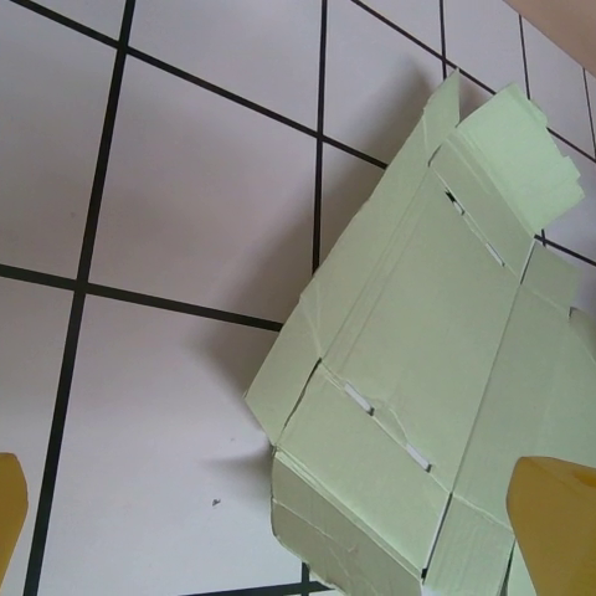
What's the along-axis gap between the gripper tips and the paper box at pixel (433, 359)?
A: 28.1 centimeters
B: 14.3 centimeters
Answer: B
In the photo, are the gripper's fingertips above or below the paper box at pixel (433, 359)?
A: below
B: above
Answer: A
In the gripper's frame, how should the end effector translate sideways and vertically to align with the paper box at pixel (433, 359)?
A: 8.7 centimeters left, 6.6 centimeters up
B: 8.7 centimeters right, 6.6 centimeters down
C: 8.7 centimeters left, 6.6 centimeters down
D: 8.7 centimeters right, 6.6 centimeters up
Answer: B
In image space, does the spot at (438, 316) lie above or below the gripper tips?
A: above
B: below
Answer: A
